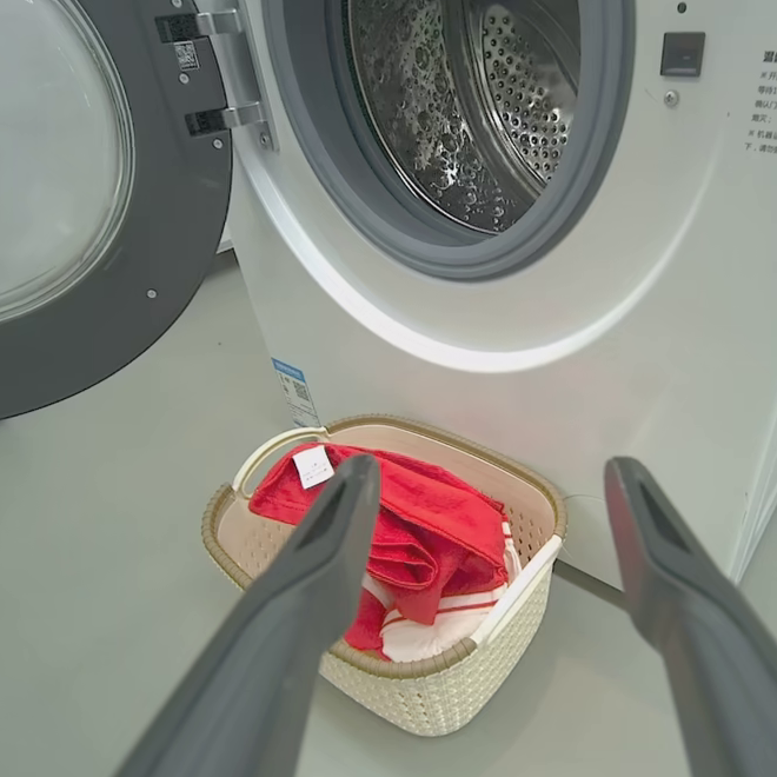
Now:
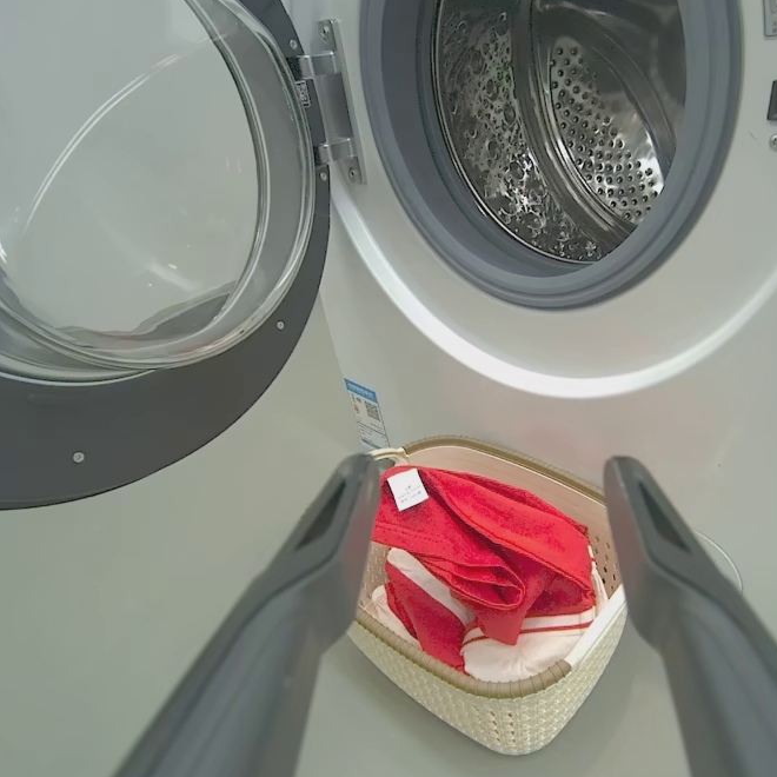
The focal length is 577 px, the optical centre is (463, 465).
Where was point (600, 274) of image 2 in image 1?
[512, 242]
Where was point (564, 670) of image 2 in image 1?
[469, 648]
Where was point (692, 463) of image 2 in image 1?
[608, 437]
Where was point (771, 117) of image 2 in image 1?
[665, 72]
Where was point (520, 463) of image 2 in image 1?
[444, 441]
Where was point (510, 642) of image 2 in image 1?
[427, 622]
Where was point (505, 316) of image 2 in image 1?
[423, 288]
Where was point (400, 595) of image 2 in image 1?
hidden
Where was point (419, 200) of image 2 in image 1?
[332, 168]
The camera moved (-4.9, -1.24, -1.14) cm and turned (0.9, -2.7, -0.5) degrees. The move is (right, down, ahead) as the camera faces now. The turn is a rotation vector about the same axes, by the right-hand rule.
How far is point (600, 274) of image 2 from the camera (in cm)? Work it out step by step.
Same point in image 1: (512, 242)
Lens distortion: small
With the camera's turn undone = (512, 242) rotated by (-0.9, 2.7, 0.5) degrees = (541, 252)
Disparity in x = 541 - 600 = -59 px
Pixels from centre = 541 - 463 = 78 px
Depth = (focal length × move right - pixels from centre × move ahead) / disparity = (577 × (-4.9) - 78 × (-1.14)) / (-59) = (-2827.3 - (-88.92)) / (-59) = -2738.38 / (-59) = 46.4 cm
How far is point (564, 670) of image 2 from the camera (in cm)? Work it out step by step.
Same point in image 1: (469, 648)
Lens distortion: small
With the camera's turn undone = (469, 648) rotated by (-0.9, 2.7, 0.5) degrees = (495, 658)
Disparity in x = 495 - 564 = -69 px
Pixels from centre = 495 - 463 = 32 px
Depth = (focal length × move right - pixels from centre × move ahead) / disparity = (577 × (-4.9) - 32 × (-1.14)) / (-69) = (-2827.3 - (-36.48)) / (-69) = -2790.82 / (-69) = 40.4 cm
